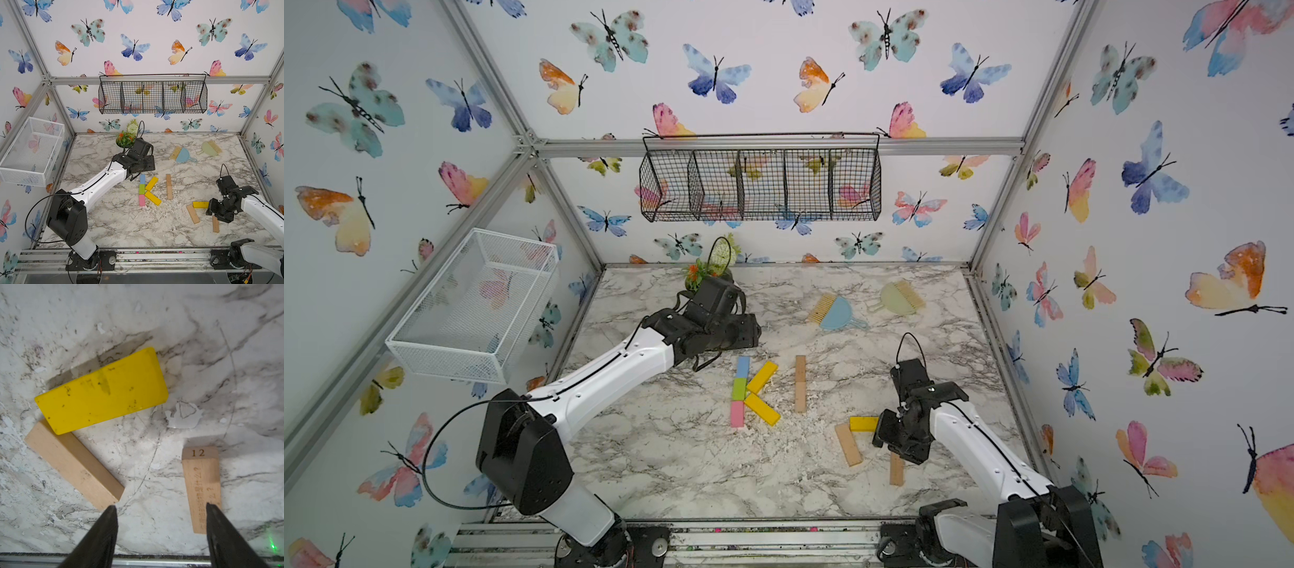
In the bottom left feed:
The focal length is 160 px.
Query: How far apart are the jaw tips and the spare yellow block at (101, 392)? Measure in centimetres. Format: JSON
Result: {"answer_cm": 7.8}
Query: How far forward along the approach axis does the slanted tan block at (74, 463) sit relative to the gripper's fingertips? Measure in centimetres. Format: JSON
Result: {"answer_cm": 4.2}
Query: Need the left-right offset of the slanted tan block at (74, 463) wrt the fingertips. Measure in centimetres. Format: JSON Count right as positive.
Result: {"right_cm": -7.0}
